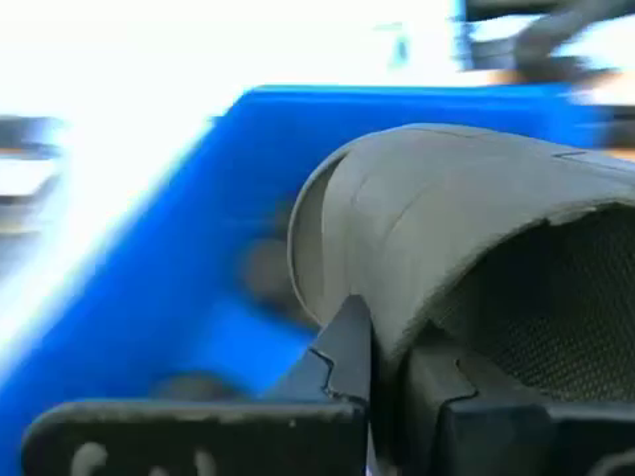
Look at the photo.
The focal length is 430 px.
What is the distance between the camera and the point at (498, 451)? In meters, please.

It's roughly 0.039 m from the lens.

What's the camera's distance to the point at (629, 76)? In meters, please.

Approximately 0.618 m.

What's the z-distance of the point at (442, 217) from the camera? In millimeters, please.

It's about 87 mm away.

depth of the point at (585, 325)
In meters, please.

Somewhere near 0.136 m.

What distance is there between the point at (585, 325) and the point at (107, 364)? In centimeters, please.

~52.2 cm

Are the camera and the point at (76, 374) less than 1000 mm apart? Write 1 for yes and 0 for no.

1

